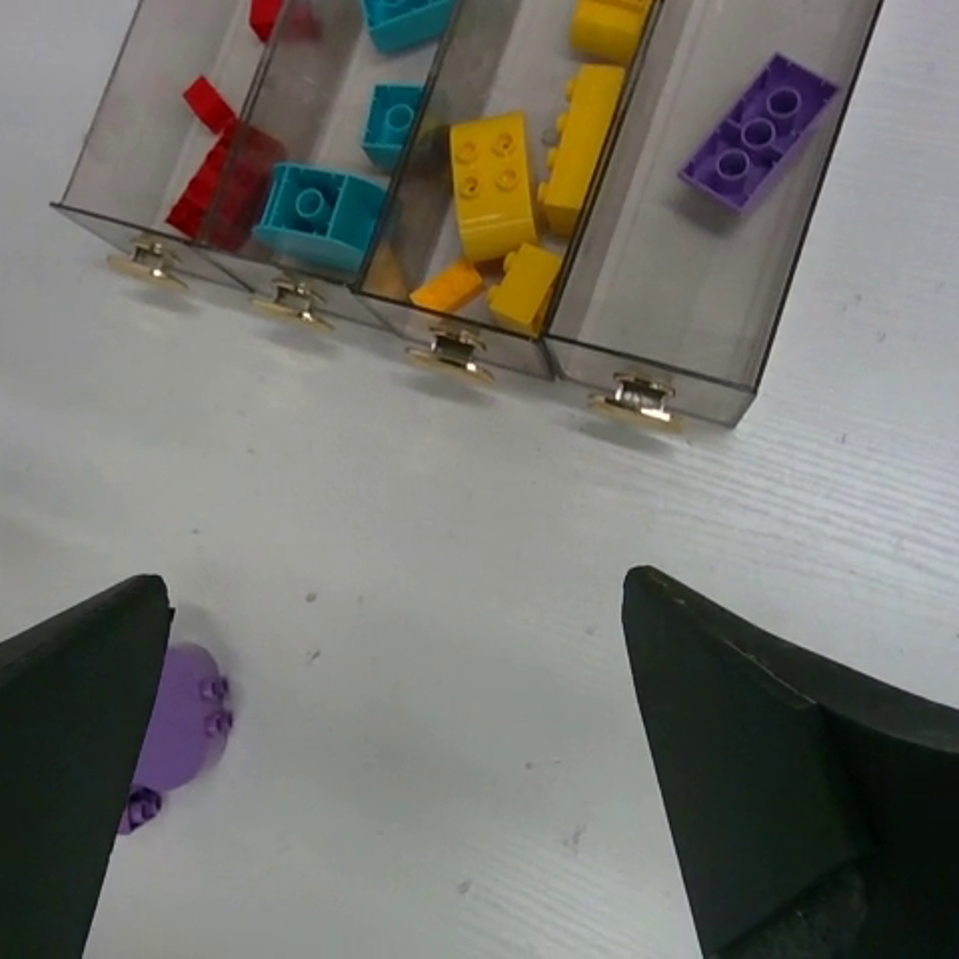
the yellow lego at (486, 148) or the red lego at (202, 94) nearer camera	The yellow lego
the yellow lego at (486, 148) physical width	3 centimetres
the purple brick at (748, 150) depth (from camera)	32 centimetres
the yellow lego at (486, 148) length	6 centimetres
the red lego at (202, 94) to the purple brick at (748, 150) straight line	27 centimetres
